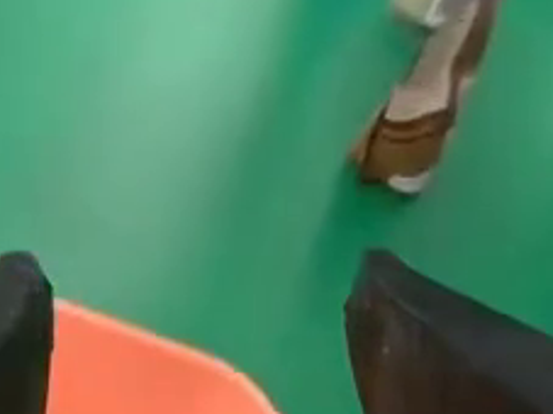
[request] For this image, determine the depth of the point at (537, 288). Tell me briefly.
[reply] Depth: 40.7 cm.
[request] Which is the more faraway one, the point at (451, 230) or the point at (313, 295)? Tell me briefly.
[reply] My answer is the point at (451, 230).
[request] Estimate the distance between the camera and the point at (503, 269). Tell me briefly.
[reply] It's 40.9 cm away.
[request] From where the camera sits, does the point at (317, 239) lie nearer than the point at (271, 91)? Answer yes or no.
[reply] yes
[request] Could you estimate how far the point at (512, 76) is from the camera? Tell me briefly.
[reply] About 54.4 cm.
